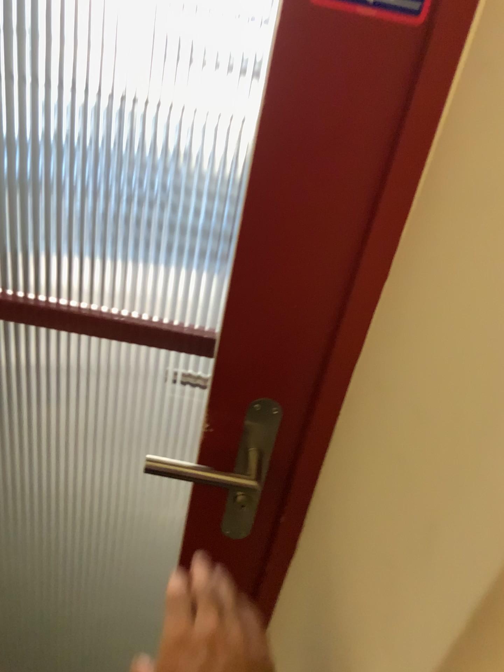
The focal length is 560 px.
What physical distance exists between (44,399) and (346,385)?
182cm

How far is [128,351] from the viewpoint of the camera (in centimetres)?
255

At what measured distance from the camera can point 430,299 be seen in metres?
0.39

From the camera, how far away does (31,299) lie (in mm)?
659

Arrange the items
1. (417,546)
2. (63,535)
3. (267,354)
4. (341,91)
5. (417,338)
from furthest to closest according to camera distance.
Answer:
(63,535), (267,354), (341,91), (417,338), (417,546)

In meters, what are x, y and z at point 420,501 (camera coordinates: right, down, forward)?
(0.10, 0.10, 0.34)

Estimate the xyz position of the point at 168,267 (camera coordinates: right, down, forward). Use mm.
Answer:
(-226, -176, 1479)

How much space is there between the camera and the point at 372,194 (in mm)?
494

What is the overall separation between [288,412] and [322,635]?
8.7 inches

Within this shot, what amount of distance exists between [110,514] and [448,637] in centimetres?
164

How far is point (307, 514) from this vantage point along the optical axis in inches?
26.1

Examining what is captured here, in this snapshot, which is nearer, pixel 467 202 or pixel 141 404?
pixel 467 202

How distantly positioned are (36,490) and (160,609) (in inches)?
22.4

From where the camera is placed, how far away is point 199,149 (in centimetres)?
126

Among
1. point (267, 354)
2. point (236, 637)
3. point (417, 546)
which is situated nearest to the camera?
point (417, 546)

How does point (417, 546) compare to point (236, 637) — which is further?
point (236, 637)

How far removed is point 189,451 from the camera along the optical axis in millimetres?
2086

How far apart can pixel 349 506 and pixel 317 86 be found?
0.36 metres

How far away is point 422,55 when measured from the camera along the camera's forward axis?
433 mm

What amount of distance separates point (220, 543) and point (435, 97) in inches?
23.6

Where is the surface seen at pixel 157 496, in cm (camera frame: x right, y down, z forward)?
(-32, 54, 185)

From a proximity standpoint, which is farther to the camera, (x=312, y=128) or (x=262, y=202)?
(x=262, y=202)

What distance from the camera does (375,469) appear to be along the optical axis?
17.3 inches
